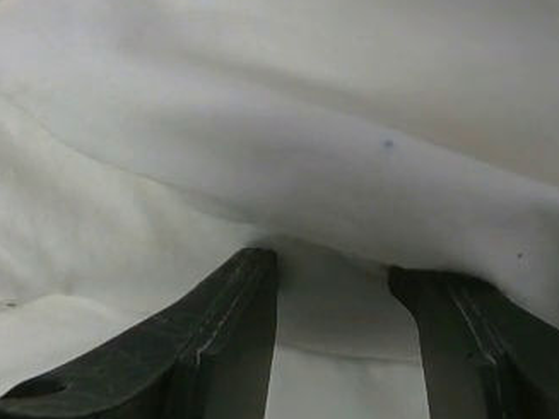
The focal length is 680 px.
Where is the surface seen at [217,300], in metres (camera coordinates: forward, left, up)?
(0.109, 0.009, -0.014)

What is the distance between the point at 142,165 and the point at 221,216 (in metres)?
0.020

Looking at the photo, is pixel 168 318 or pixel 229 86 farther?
pixel 229 86

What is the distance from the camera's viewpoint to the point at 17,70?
0.416 ft

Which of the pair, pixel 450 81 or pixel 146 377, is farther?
pixel 450 81

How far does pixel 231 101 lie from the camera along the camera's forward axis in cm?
12.7

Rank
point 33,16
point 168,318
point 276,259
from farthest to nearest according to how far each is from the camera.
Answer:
point 276,259 → point 33,16 → point 168,318

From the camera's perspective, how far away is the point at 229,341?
9.5cm

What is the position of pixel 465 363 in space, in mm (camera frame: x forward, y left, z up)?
(89, -25, -21)

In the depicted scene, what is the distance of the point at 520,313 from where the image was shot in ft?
0.320

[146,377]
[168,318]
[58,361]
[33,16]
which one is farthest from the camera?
[58,361]

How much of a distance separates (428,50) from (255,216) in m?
0.048

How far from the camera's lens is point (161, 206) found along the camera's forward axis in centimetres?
14.8

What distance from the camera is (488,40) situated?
0.120 meters

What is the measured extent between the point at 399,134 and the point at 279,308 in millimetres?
49

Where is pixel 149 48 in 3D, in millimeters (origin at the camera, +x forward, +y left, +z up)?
(125, 24, 30)

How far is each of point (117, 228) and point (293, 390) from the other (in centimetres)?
5.8

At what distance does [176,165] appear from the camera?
13.4 cm

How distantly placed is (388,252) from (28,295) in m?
0.079

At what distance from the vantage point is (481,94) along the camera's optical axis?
0.125 meters

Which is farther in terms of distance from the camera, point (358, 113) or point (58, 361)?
point (58, 361)

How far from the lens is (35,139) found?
14.3 cm
